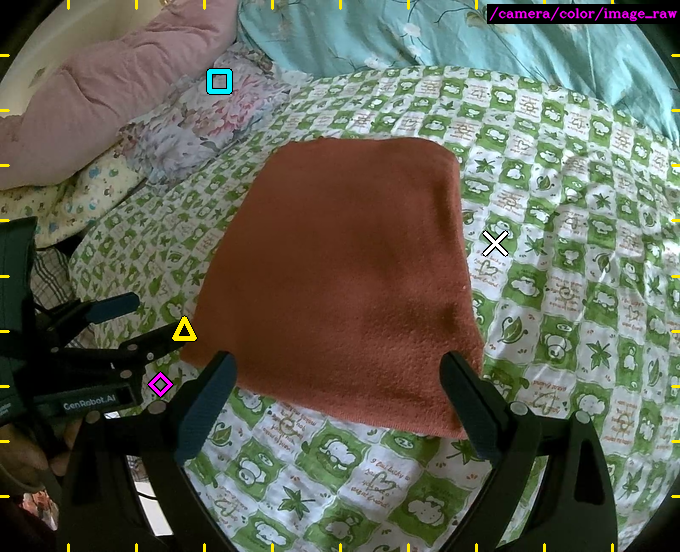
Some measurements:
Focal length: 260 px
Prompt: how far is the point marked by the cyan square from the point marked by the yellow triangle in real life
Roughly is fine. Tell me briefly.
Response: Best guess: 60 centimeters.

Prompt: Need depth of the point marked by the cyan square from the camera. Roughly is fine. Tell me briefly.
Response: Approximately 43 centimeters.

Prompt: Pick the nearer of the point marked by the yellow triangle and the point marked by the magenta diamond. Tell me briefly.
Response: Closer: the point marked by the yellow triangle

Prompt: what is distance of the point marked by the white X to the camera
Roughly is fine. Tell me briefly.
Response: Estimated at 21 centimeters.

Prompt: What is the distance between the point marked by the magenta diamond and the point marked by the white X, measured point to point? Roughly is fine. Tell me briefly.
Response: That's roughly 36 centimeters.

